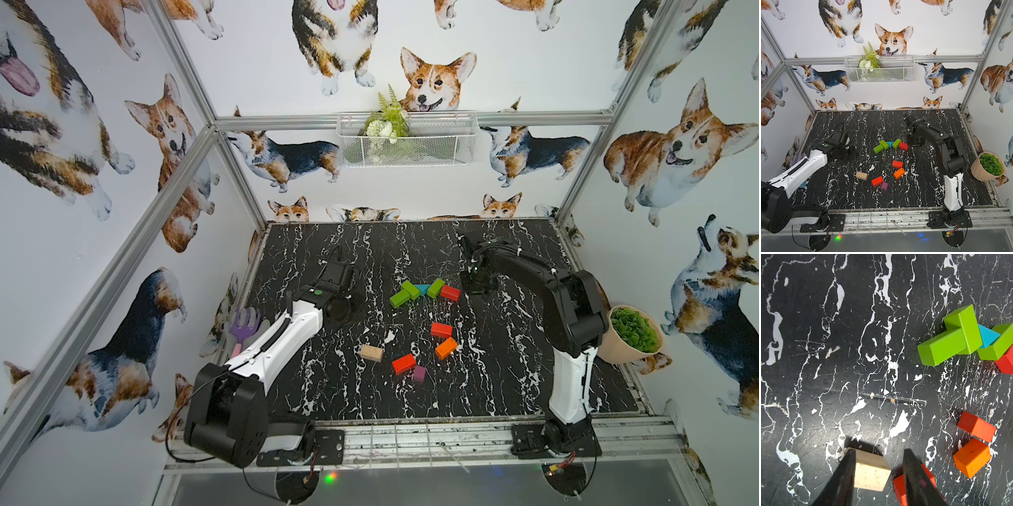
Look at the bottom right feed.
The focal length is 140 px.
the beige brick at (x=871, y=469) target offset from fingertips (inches) = 0.5 left, 3.4 down, 1.8 forward
